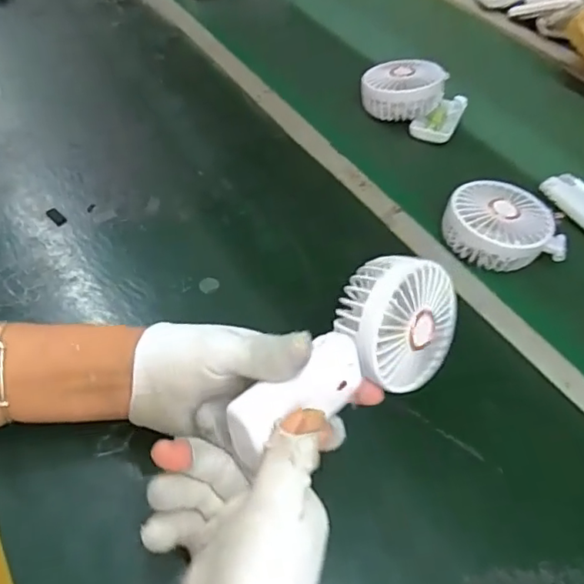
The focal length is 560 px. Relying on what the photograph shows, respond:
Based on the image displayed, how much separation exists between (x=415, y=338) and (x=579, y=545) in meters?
0.159

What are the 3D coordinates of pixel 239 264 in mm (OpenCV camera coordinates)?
(-48, -25, 490)

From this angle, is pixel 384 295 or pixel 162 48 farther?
pixel 162 48

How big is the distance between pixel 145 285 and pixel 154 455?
194 mm

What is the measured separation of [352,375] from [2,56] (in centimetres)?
62.4

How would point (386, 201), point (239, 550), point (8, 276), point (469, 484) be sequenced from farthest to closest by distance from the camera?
1. point (386, 201)
2. point (8, 276)
3. point (469, 484)
4. point (239, 550)

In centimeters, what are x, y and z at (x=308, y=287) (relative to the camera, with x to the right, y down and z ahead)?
(1.2, -0.4, 48.6)

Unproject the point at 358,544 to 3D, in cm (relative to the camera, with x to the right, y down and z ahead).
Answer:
(4.0, 15.7, 36.0)

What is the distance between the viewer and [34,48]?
0.682 m

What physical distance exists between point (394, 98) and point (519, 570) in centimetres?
47.6

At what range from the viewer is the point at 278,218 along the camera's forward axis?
53.2cm

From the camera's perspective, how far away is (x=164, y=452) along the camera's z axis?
12.07 inches

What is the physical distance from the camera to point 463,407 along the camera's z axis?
42.0 centimetres

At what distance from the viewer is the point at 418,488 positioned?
385mm

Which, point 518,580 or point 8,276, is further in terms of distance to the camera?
point 8,276

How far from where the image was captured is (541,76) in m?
0.799

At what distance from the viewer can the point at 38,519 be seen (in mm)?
346

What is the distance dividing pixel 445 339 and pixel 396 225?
0.563 ft

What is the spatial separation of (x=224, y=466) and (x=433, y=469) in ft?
0.499

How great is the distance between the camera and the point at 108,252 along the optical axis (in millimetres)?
480

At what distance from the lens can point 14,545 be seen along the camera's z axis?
13.21 inches

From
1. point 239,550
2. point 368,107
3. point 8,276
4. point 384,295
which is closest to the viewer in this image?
point 239,550

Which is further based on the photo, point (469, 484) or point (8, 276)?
point (8, 276)
